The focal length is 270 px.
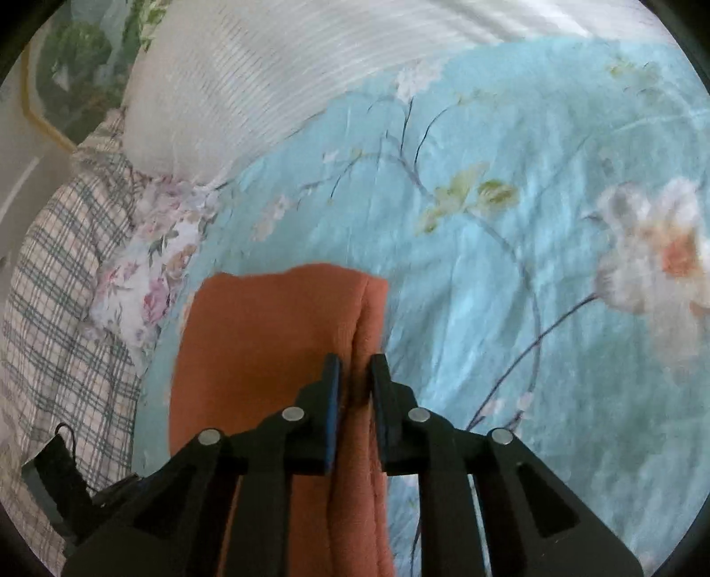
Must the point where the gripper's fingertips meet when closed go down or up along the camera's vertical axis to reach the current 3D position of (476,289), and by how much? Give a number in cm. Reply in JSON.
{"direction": "up", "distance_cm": 3.9}

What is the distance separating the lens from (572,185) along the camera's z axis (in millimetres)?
115

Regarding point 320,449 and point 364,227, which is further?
point 364,227

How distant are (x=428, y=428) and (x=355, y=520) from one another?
63mm

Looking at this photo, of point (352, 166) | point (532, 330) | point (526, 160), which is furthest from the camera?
point (352, 166)

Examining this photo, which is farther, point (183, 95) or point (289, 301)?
point (183, 95)

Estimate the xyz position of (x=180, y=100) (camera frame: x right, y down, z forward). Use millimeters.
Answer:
(-283, -322, 304)

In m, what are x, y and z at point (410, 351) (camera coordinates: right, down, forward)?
(0.034, 0.033, 0.152)

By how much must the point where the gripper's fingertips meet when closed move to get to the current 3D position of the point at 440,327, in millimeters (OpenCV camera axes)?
(49, -18, 18)

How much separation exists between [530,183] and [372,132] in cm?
16.8

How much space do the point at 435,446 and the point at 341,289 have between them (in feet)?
0.328

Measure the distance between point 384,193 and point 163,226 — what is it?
1.692 feet

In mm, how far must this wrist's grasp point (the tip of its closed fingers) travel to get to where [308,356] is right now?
27

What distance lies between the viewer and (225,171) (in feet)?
1.510

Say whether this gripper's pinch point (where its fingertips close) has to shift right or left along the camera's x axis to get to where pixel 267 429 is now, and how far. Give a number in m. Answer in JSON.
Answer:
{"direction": "left", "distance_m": 0.026}

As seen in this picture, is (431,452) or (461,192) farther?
(461,192)

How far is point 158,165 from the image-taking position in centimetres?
46.8

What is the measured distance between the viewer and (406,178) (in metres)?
0.198

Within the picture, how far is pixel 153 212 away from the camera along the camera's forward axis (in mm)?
504

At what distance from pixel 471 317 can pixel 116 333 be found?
26.47 inches

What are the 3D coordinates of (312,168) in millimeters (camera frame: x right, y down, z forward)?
(-44, -142, 288)

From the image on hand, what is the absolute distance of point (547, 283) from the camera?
11.9 centimetres

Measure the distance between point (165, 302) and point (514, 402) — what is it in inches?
23.66

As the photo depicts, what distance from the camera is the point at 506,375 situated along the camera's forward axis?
117 millimetres

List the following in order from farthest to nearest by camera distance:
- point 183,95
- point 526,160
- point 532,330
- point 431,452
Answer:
point 183,95, point 526,160, point 532,330, point 431,452

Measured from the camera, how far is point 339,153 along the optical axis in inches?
10.41

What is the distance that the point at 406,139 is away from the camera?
21.1 cm
